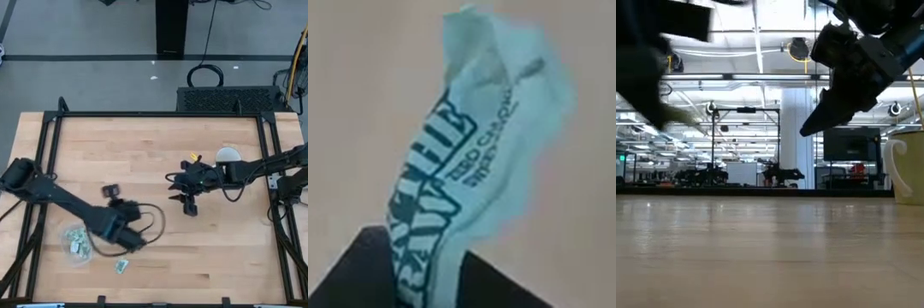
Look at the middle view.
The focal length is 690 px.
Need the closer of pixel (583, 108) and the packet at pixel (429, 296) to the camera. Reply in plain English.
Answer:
For pixel (583, 108) versus the packet at pixel (429, 296), closer to the camera is the packet at pixel (429, 296).
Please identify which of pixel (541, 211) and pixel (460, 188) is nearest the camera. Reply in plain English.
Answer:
Out of pixel (541, 211) and pixel (460, 188), closest to the camera is pixel (460, 188).
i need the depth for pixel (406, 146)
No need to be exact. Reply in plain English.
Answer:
Pixel (406, 146) has a depth from the camera of 21 centimetres.
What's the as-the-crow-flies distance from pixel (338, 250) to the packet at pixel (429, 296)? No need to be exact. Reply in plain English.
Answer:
Measured in 3D, the distance from pixel (338, 250) to the packet at pixel (429, 296) is 14 centimetres.
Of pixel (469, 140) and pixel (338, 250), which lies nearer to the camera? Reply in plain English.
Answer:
From the camera's viewpoint, the closer of pixel (469, 140) and pixel (338, 250) is pixel (469, 140).
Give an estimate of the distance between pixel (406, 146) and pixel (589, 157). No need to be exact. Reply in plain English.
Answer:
The estimated distance from pixel (589, 157) to pixel (406, 146) is 5 centimetres.
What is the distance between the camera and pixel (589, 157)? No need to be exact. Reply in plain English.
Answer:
The distance from the camera to pixel (589, 157) is 19 centimetres.
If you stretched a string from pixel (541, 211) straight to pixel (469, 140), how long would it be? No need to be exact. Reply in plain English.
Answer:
distance from pixel (541, 211) to pixel (469, 140) is roughly 11 centimetres
